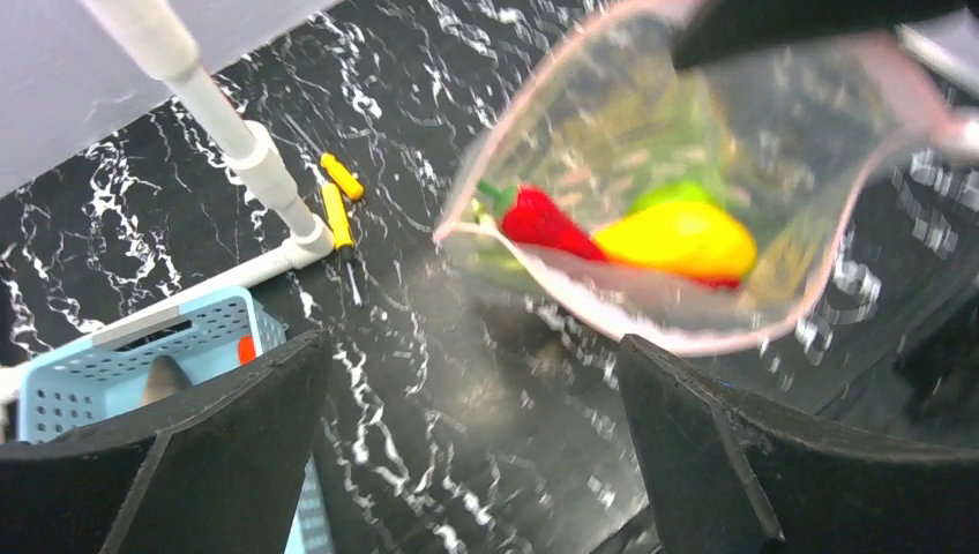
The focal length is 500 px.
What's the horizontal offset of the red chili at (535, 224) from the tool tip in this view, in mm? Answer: 30 mm right
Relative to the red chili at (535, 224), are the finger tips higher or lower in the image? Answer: lower
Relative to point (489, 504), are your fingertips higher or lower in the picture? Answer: higher
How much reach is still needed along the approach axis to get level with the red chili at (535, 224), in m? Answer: 0.100 m
